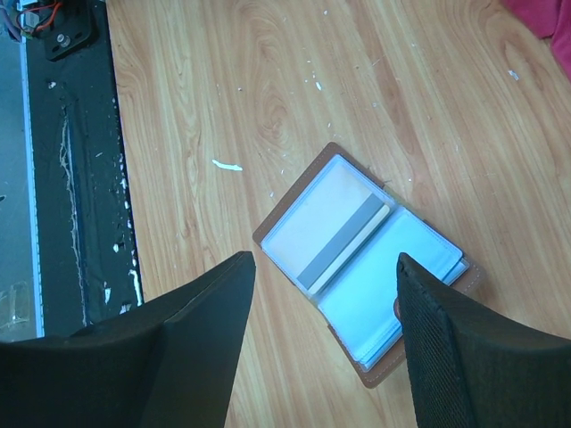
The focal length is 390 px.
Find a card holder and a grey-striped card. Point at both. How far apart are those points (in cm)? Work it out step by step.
Card holder: pixel (363, 259), depth ≈ 27.3 cm
Grey-striped card: pixel (327, 228), depth ≈ 28.7 cm
Offset across the image ≈ 3.4 cm
Depth offset = 28.7 − 27.3 = 1.4 cm
Distance = √(offset across the image² + depth offset²) = √(3.4² + 1.4²) = 3.7 cm
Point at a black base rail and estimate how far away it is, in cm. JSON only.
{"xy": [69, 178], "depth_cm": 39.5}
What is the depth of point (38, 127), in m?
0.43
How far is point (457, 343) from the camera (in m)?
0.07
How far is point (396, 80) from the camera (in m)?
0.30
